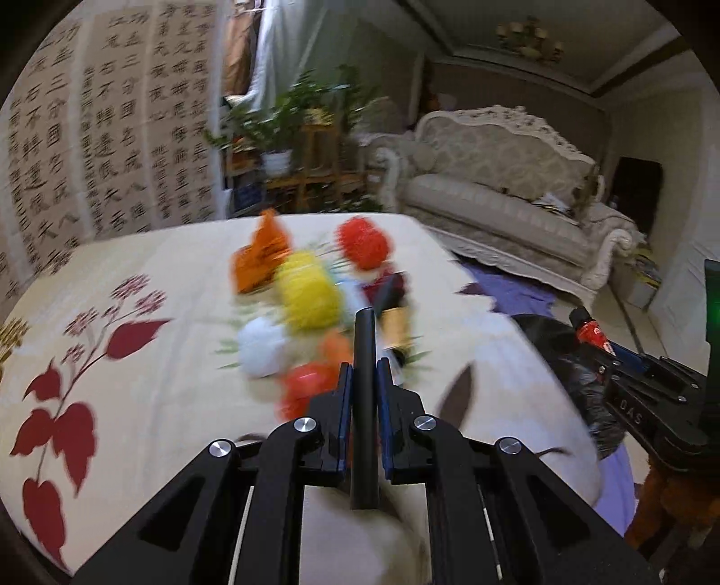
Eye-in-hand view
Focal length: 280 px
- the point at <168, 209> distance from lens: 3 ft.
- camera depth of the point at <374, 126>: 10 ft.
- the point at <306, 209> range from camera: 5 ft.
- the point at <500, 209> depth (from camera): 5 ft.
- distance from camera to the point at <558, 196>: 5 ft.
